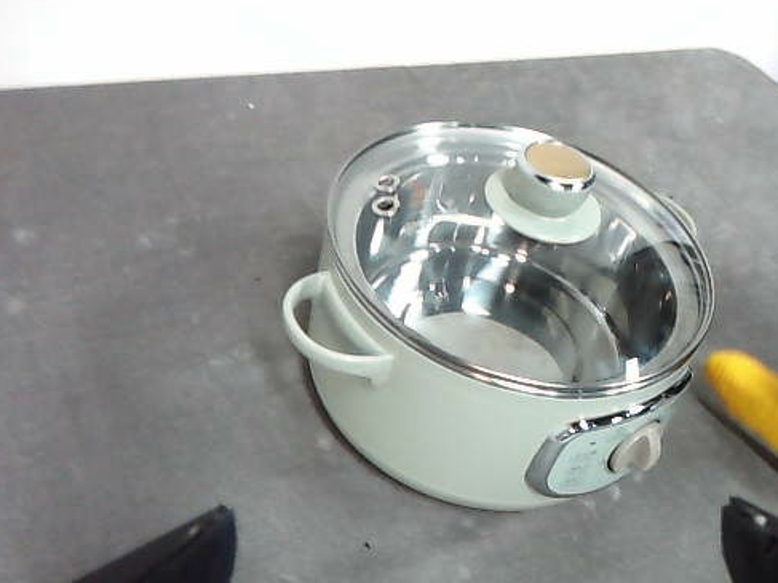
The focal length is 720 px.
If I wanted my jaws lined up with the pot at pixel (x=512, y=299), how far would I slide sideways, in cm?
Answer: Right by 2.5 centimeters.
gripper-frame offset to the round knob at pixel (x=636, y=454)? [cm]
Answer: Right by 9.1 centimeters, down by 11.6 centimeters, forward by 26.3 centimeters.
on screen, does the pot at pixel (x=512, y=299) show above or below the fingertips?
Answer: Above.
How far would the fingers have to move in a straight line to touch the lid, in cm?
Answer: 43.4 centimeters.
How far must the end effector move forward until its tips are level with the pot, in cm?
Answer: 42.8 centimeters.
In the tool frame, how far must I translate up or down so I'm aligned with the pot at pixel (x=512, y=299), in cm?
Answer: Down by 6.5 centimeters.
